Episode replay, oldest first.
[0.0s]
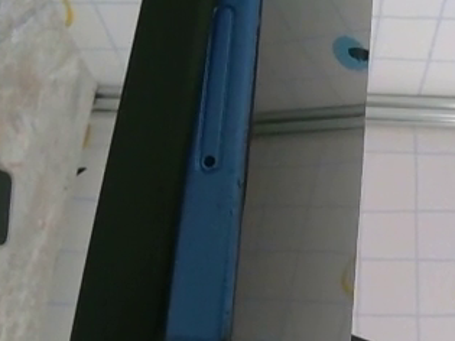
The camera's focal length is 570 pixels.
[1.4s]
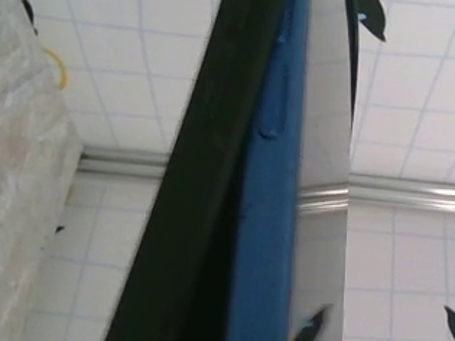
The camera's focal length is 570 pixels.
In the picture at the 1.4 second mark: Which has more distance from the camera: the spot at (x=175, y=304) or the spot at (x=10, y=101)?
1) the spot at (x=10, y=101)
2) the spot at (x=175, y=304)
1)
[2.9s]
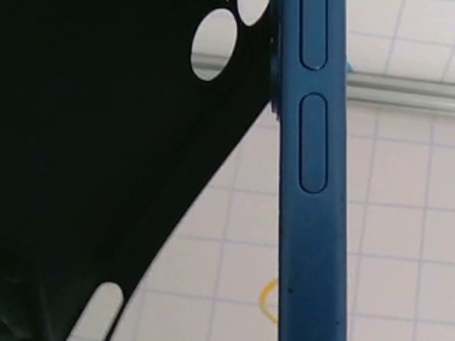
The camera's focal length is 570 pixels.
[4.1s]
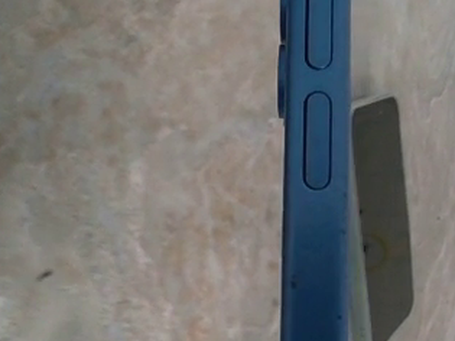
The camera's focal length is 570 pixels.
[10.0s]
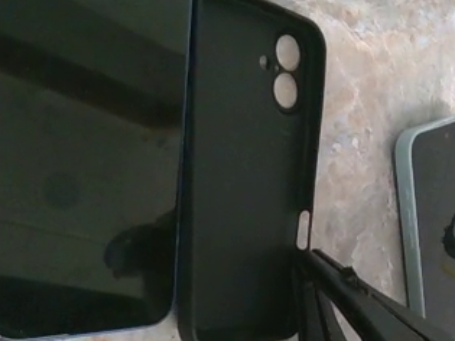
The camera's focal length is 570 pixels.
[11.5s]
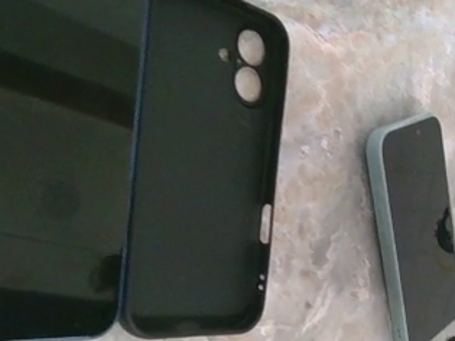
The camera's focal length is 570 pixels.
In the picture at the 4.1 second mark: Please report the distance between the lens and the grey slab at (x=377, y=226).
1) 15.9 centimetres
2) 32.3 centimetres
2)
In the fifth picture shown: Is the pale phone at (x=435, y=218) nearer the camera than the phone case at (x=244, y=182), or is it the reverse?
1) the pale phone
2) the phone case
2)
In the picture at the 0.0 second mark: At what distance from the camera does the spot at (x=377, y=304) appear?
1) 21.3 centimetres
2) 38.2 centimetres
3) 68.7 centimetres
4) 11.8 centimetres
3)
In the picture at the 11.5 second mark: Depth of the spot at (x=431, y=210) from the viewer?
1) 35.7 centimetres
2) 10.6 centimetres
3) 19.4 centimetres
1)
